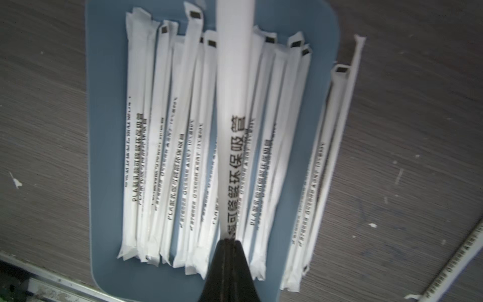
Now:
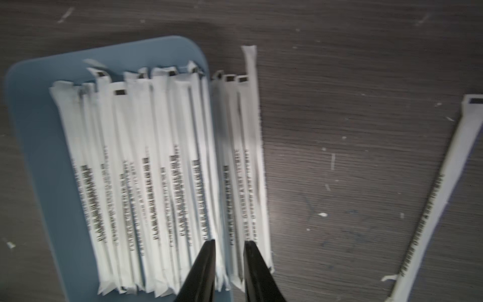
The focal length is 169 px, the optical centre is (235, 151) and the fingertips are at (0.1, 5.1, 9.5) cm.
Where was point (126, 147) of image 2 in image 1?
[198, 106]
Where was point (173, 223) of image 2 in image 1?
[224, 200]
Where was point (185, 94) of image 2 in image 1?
[279, 67]
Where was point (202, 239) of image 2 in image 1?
[249, 224]
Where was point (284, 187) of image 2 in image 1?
[344, 190]
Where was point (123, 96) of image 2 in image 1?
[213, 48]
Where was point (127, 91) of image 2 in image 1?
[217, 44]
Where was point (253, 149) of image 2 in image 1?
[329, 144]
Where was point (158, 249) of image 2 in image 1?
[199, 224]
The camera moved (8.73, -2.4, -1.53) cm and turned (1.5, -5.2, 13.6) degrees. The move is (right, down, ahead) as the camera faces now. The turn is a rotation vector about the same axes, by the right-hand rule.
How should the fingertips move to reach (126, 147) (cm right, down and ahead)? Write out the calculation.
In image 1: (198, 106)
Lens distortion: small
Without the rotation = (198, 106) rotated by (-1.5, 5.2, -13.6) degrees = (205, 119)
Disparity in x = 205 - 126 = 79 px
Pixels from centre = 205 - 235 = -30 px
Depth = (focal length · move right - pixels from centre · move ahead) / disparity = (169 · 8.73 - (-30) · (-1.53)) / 79 = (1475.37 - 45.9) / 79 = 1429.47 / 79 = 18.1 cm
Right of the camera = (x - centre x) · depth / focal length = (126 - 235) · 18.1 / 169 = -11.7 cm
Down from the camera = (y - centre y) · depth / focal length = (147 - 151) · 18.1 / 169 = -0.4 cm
From the fingertips = (right, down, depth) - fingertips = (-11.7, -0.4, 18.1) - (0.1, 5.1, 9.5) = (-11.8, -5.5, 8.6) cm
Between the fingers? no
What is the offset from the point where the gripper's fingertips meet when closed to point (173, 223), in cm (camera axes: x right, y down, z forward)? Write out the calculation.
In image 1: (224, 200)
Lens distortion: small
Without the rotation = (224, 200) rotated by (-1.5, 5.2, -13.6) degrees = (252, 204)
Disparity in x = 252 - 173 = 79 px
Pixels from centre = 252 - 235 = 17 px
Depth = (focal length · move right - pixels from centre · move ahead) / disparity = (169 · 8.73 - 17 · (-1.53)) / 79 = (1475.37 - (-26.01)) / 79 = 1501.38 / 79 = 19.0 cm
Right of the camera ≈ -6.9 cm
Down from the camera ≈ 7.6 cm
From the fingertips = (right, down, depth) - fingertips = (-6.9, 7.6, 19.0) - (0.1, 5.1, 9.5) = (-7.0, 2.5, 9.5) cm
Between the fingers? no
